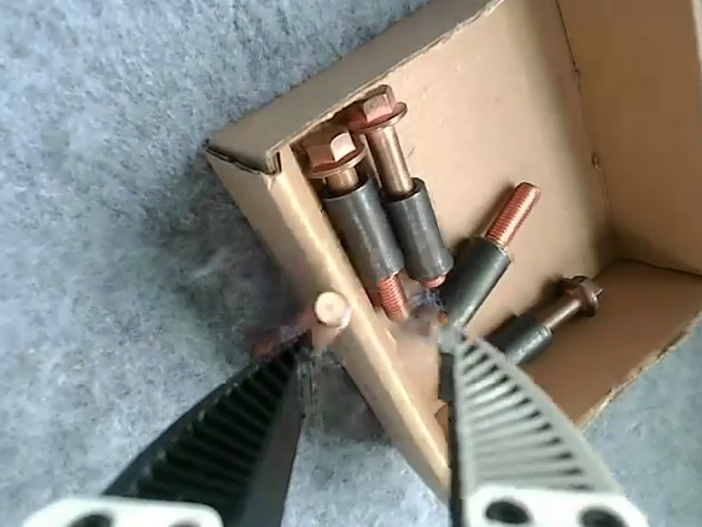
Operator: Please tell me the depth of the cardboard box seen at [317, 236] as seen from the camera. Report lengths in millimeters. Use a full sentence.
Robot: The distance between the lens and the cardboard box seen at [317, 236] is 130 mm.
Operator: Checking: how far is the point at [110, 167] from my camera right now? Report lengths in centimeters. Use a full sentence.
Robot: The point at [110, 167] has a depth from the camera of 14.9 cm.
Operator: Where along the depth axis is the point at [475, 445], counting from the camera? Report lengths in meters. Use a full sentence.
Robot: The point at [475, 445] lies at roughly 0.097 m from the camera.
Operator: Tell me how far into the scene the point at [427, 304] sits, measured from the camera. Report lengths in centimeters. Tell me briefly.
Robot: The point at [427, 304] sits 20.5 cm from the camera.
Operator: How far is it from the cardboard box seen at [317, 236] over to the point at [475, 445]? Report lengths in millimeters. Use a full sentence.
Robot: The segment joining the cardboard box seen at [317, 236] and the point at [475, 445] has a length of 59 mm.
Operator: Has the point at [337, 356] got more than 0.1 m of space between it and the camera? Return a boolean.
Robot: true
